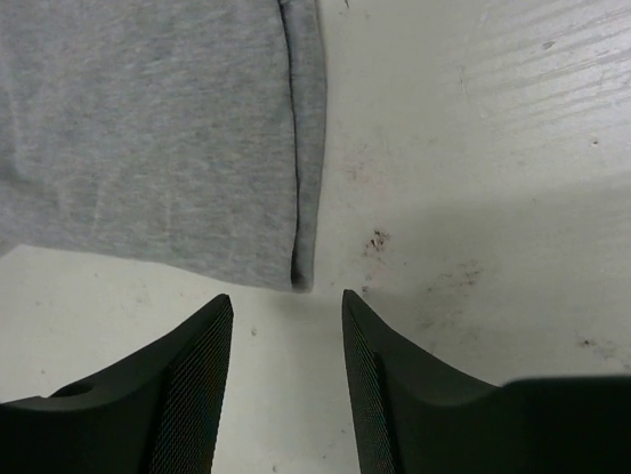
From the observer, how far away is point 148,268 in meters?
0.219

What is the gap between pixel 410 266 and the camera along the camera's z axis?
5.89 inches

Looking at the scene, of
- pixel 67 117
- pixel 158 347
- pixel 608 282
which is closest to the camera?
pixel 158 347

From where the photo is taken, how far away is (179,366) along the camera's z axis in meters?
0.090

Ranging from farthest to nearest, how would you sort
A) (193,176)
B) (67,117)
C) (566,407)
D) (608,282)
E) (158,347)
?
(67,117) > (193,176) > (608,282) > (158,347) > (566,407)

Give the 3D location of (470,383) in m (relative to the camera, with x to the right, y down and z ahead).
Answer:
(0.026, 0.025, 0.076)

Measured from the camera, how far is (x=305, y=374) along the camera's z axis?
0.586 feet

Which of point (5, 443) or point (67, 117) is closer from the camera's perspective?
point (5, 443)

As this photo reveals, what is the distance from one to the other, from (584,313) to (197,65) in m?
0.164

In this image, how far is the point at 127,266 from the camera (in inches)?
8.97

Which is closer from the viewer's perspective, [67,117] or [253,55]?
[253,55]

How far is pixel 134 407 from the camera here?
67 millimetres

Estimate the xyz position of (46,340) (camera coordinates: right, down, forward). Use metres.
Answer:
(-0.176, 0.068, 0.283)

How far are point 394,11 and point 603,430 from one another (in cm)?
13.7

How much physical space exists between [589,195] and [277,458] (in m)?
0.157

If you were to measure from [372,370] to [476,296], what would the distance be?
61mm

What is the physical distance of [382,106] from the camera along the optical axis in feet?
0.480

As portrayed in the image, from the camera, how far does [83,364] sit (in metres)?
0.264

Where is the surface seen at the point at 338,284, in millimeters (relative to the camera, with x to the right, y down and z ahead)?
(8, 18, 165)

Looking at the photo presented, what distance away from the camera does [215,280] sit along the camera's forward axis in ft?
0.646

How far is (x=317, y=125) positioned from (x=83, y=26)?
14.3cm

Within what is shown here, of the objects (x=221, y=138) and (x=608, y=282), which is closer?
(x=608, y=282)

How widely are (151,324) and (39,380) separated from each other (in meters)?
0.140
